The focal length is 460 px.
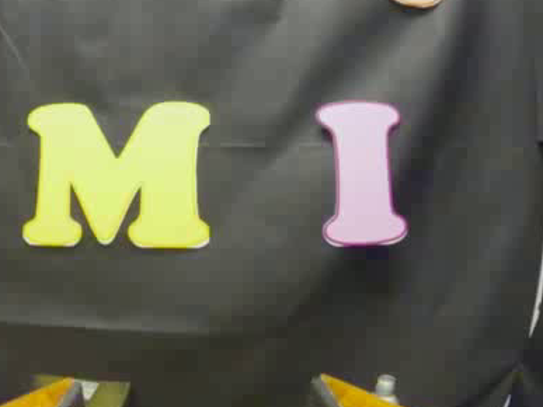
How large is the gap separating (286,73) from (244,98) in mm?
104

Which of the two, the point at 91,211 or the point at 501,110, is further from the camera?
the point at 501,110

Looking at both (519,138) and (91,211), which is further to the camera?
(519,138)

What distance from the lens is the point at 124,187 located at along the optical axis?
2.602 feet

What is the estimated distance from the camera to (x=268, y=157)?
0.84m

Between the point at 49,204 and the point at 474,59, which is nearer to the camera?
the point at 49,204

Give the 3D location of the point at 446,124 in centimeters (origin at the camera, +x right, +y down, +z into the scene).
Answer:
(37.6, -18.8, 88.8)

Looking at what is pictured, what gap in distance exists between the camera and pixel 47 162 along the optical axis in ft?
2.51

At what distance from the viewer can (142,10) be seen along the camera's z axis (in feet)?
2.69

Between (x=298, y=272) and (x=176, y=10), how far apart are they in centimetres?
64.0

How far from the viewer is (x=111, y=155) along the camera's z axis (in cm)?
79.1

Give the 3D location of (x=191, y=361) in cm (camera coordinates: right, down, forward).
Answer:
(-14.2, 33.9, 79.4)

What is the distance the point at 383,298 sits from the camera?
0.85 m

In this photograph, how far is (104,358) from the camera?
0.77 meters

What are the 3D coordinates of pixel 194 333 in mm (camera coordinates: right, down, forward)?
(-137, 274, 796)

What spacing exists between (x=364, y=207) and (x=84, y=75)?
2.002 ft

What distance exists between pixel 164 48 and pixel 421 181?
591 mm

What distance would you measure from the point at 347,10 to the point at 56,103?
64.0cm

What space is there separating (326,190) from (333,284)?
20.0 centimetres

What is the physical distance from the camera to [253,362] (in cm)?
81.1

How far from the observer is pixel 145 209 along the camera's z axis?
799 mm
